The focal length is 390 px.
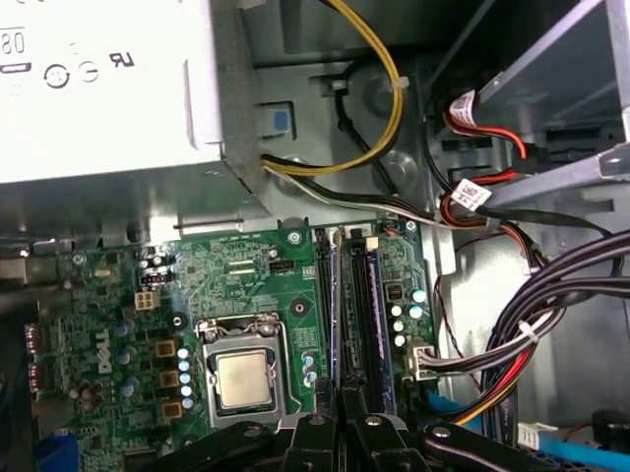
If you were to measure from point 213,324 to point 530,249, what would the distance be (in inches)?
7.29

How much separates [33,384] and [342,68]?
0.896 ft

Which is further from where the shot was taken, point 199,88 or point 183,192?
point 183,192

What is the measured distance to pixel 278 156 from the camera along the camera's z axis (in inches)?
9.04

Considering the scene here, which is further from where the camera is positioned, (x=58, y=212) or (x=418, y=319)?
(x=418, y=319)

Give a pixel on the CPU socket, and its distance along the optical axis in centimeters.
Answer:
[241,378], 23.1 centimeters

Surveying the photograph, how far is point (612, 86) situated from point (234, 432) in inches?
8.56

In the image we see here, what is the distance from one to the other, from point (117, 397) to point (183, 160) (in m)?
0.197

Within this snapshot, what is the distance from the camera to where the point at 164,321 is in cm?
23.7

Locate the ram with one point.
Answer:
(336, 306)

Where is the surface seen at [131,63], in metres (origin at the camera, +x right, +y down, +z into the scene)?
(-0.047, -0.046, 0.100)

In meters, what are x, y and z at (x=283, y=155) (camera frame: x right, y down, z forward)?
(-0.019, -0.056, 0.255)

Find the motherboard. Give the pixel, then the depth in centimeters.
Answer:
(247,266), 24.0 centimeters

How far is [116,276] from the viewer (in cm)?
23.7

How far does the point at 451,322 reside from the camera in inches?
10.05

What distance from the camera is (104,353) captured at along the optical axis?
0.235m

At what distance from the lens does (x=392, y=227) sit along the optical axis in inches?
9.27

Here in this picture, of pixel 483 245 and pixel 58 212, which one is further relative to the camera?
pixel 483 245

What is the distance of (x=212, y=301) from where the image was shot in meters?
0.239

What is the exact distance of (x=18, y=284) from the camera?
0.206 m
